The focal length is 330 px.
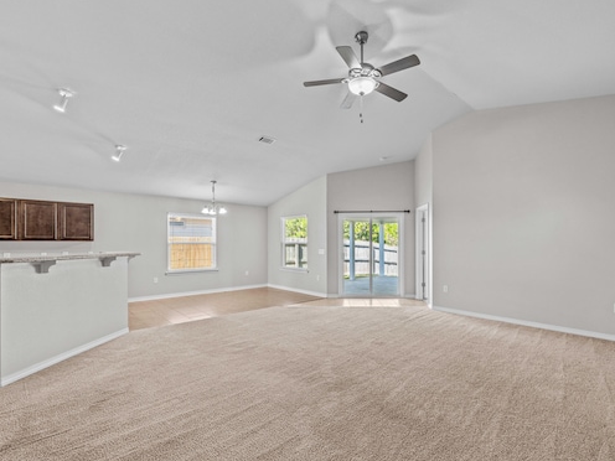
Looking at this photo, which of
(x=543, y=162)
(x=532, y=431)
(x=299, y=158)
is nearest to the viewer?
(x=532, y=431)

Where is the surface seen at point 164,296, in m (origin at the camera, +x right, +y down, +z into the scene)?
(-3.24, 1.53, 7.81)

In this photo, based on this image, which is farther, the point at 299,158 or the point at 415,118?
the point at 299,158

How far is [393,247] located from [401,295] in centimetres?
143

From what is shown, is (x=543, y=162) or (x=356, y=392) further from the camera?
(x=543, y=162)

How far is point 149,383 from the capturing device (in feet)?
9.75

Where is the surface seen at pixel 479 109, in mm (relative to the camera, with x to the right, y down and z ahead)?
(2712, -1895, 5149)

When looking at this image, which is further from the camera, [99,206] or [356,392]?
[99,206]

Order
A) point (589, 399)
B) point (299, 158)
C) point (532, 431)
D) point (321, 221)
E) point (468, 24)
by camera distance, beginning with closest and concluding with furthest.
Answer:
point (532, 431) → point (589, 399) → point (468, 24) → point (299, 158) → point (321, 221)

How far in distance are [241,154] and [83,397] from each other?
4248mm

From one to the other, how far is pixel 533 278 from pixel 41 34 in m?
6.14

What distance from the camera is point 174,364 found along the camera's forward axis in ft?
11.2

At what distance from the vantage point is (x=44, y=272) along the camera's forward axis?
135 inches

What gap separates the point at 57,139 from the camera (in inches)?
195

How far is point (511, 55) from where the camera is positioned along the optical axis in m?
3.42

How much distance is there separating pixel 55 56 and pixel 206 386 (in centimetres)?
327

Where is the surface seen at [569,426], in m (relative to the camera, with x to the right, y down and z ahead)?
(1.75, 1.31, 2.09)

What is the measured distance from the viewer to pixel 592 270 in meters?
4.09

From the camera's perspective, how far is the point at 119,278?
4521 mm

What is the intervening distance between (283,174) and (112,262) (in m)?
3.82

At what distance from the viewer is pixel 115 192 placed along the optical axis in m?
7.33

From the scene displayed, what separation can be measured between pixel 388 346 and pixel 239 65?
3530 mm

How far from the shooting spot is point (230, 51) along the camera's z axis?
336 centimetres
